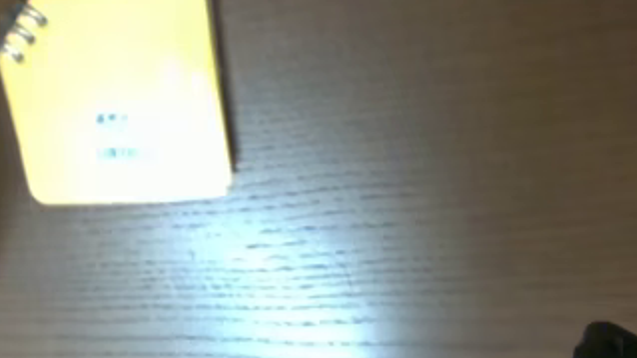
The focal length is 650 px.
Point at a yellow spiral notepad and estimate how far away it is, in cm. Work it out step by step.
Position in the image: (106, 51)
Edges: (10, 108), (218, 82)
Size in the image = sqrt((218 - 10)^2 + (108 - 82)^2) = 210 px
Physical size ≈ 7.8 cm
Depth = focal length * physical size / size in the image = 650 * 7.8 / 210 = 24.1 cm
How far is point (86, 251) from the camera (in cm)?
27.0
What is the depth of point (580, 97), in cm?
22.2
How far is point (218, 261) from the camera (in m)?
0.26
